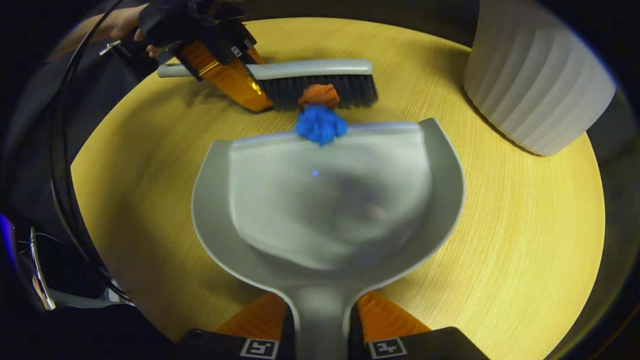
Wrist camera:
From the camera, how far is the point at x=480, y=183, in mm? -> 163 millimeters
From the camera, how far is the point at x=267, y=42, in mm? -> 362 millimeters
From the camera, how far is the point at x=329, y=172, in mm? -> 179 millimeters
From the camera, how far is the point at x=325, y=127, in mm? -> 175 millimeters
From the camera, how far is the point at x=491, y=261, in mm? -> 126 millimeters
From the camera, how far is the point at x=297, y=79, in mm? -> 192 millimeters
